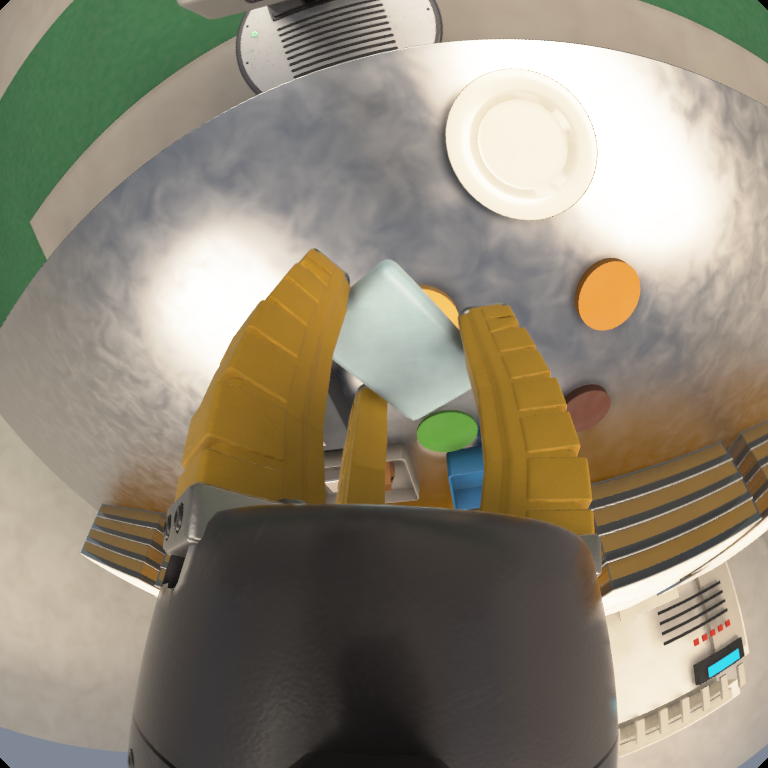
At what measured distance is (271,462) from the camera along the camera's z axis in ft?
0.169

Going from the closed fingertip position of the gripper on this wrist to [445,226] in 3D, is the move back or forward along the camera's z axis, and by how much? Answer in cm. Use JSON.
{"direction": "forward", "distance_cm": 20.4}

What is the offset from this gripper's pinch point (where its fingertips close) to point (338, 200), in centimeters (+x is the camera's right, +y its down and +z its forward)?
(-5.5, -18.9, 18.8)

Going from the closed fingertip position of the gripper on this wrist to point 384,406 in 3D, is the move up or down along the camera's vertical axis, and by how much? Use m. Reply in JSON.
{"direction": "down", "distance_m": 0.028}

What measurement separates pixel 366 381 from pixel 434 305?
0.145ft

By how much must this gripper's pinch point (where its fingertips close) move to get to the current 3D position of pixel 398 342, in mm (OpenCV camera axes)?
(2, 2, -9)

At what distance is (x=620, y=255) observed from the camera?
0.332 meters

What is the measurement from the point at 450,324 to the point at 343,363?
0.047 m

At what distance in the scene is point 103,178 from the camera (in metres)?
0.847

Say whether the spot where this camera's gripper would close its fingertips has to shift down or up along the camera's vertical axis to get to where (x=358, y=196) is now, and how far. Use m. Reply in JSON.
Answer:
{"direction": "up", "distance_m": 0.192}

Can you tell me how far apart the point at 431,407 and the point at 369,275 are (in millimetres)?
69

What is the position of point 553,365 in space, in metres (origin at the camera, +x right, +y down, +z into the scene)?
(0.267, -0.029, 0.461)

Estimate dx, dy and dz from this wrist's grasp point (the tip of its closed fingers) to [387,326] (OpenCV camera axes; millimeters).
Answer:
(-2, -4, -14)

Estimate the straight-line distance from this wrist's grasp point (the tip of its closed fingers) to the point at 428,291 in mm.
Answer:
270

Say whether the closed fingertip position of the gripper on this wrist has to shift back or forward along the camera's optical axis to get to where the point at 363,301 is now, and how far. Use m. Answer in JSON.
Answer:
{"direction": "back", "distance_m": 0.021}

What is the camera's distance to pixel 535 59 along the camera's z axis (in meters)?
0.190

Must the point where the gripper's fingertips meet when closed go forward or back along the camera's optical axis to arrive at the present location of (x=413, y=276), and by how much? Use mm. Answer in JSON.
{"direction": "forward", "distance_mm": 248}

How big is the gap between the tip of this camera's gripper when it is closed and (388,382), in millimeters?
18

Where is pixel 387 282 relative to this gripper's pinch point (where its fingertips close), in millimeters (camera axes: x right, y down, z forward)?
(-2, -17, -26)

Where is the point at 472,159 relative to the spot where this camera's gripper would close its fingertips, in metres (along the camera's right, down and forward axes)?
(0.089, -0.218, 0.139)
